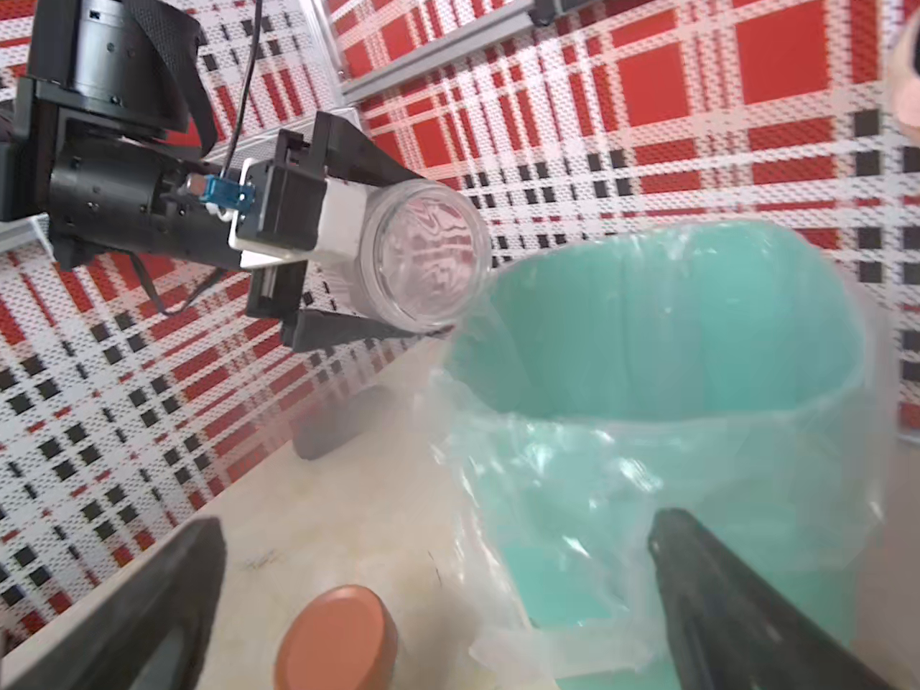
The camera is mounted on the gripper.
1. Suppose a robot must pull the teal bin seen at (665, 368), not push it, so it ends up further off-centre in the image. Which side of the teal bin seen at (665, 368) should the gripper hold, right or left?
right
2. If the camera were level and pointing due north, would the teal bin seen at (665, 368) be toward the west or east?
east
